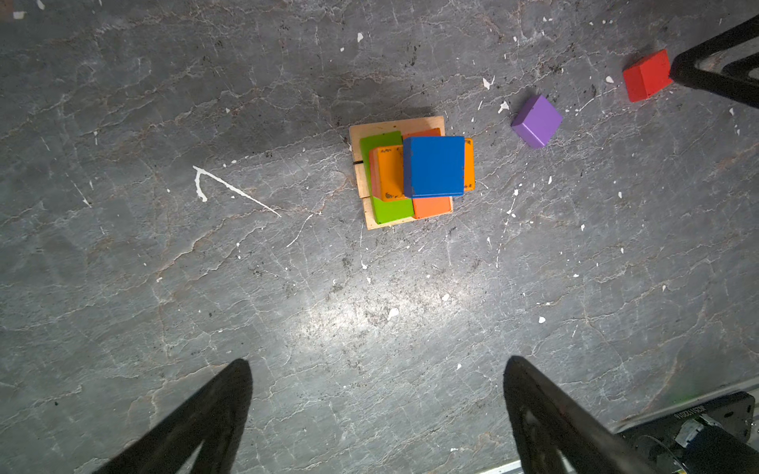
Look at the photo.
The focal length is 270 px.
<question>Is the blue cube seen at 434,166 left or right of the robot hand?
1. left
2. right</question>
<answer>2.</answer>
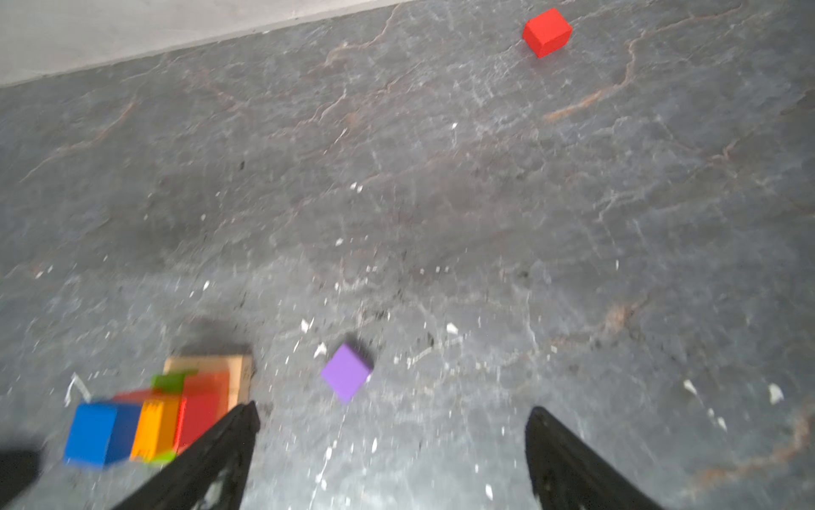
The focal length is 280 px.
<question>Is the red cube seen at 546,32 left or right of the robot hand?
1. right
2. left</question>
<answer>1.</answer>
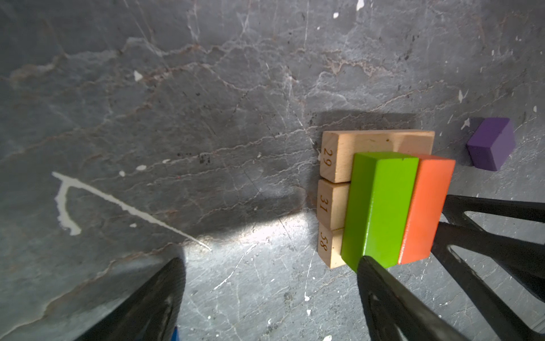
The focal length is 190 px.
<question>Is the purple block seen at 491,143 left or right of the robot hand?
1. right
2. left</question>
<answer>1.</answer>
